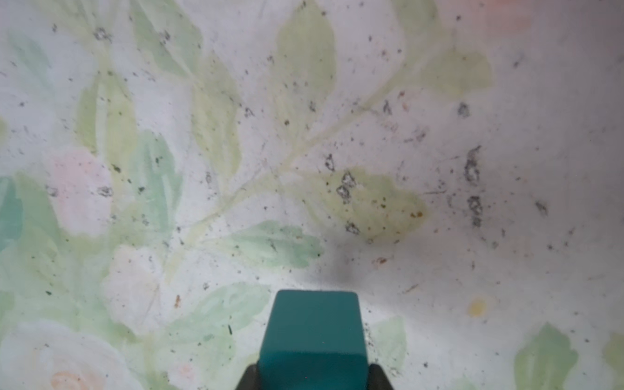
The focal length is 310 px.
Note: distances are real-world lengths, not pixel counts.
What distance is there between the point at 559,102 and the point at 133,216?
0.604 feet

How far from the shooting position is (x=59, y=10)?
5.04 inches

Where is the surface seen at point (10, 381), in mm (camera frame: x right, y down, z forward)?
(-168, 97, 172)

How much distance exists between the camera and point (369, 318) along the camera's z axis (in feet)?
0.479

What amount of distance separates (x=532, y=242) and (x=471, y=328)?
1.76 inches

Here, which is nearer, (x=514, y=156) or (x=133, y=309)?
(x=514, y=156)

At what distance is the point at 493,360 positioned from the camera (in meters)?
0.145

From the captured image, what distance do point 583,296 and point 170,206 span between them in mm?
187

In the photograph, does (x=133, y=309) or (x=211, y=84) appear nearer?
(x=211, y=84)

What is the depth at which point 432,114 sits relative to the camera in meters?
0.125

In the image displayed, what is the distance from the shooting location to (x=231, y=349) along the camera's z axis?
0.156 metres

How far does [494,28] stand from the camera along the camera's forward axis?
117 millimetres

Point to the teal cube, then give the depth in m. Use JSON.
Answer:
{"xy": [314, 344], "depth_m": 0.086}

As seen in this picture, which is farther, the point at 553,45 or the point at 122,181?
the point at 122,181

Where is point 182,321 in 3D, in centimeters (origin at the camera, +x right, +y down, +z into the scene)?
(-6.4, 5.9, 15.4)

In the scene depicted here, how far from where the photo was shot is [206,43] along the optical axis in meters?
0.126

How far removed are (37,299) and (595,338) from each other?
0.883ft

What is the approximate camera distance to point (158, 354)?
0.524 ft
